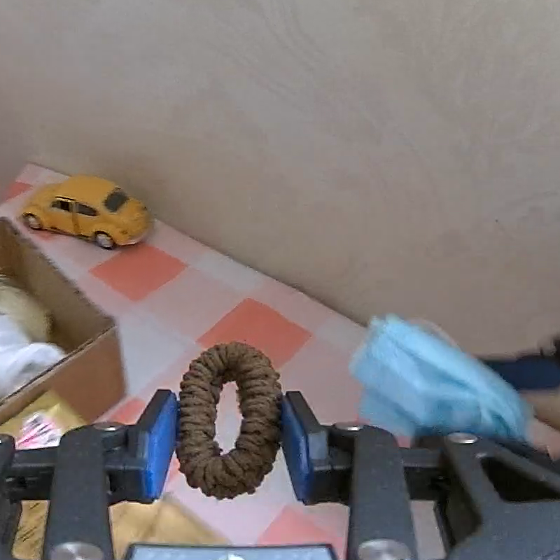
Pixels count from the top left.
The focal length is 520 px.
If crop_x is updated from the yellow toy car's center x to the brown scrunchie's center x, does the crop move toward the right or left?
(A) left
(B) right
(B)
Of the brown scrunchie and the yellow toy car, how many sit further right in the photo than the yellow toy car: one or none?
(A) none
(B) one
(B)
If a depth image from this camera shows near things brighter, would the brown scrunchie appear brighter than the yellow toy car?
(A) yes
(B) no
(A)
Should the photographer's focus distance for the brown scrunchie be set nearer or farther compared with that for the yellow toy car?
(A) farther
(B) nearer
(B)
